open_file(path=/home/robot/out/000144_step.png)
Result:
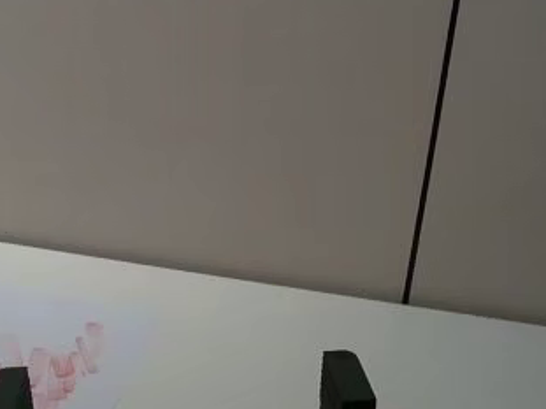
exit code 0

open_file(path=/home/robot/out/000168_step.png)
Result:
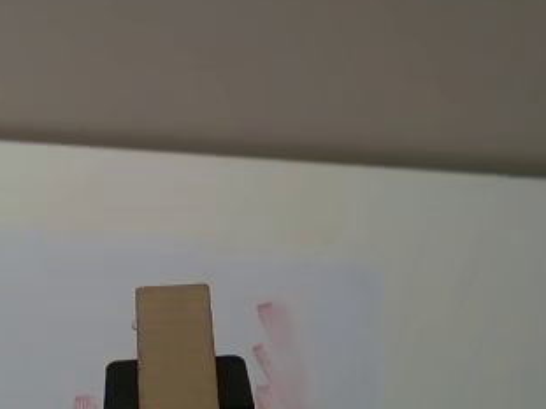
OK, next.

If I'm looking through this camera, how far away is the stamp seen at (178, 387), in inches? 6.3 inches
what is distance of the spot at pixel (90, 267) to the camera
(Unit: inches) 11.8 inches
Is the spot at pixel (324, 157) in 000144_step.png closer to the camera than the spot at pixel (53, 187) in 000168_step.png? Nope
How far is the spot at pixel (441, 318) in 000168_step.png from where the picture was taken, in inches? 11.6 inches
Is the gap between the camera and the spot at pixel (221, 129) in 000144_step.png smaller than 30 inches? Yep
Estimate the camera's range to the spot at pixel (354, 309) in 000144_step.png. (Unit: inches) 21.1 inches
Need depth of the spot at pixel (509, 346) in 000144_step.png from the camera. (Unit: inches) 20.1 inches
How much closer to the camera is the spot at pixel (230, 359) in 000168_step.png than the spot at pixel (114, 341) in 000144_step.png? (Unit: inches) 11.7 inches
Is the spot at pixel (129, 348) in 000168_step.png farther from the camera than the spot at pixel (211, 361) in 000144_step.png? Nope
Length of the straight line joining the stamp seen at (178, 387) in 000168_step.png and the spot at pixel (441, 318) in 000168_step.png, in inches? 6.3 inches
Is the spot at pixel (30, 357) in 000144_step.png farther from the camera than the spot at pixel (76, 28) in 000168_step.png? Yep
